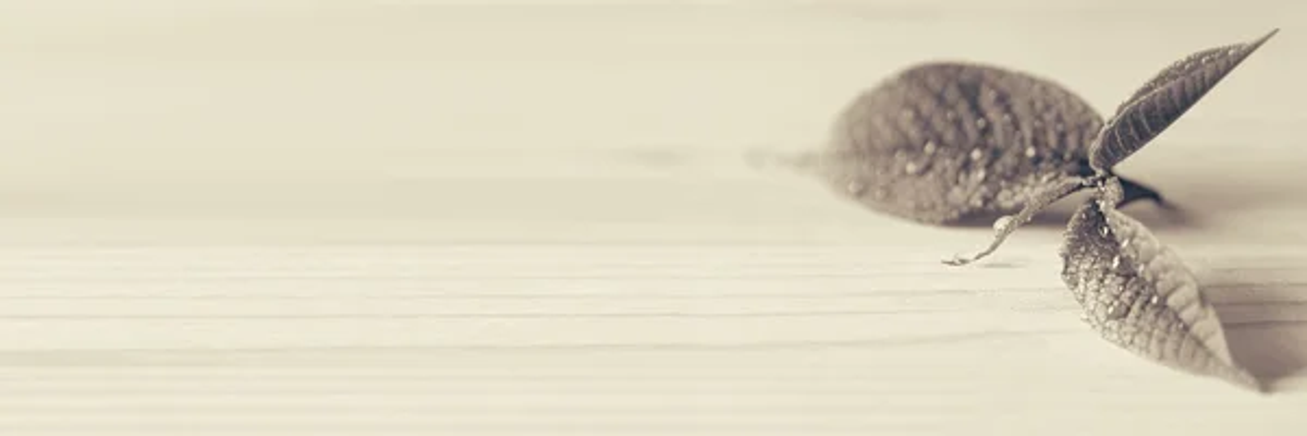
i need the depth for the leaf @ (x=1142, y=293)
(Unit: meters) Answer in JSON.
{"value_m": 0.27}
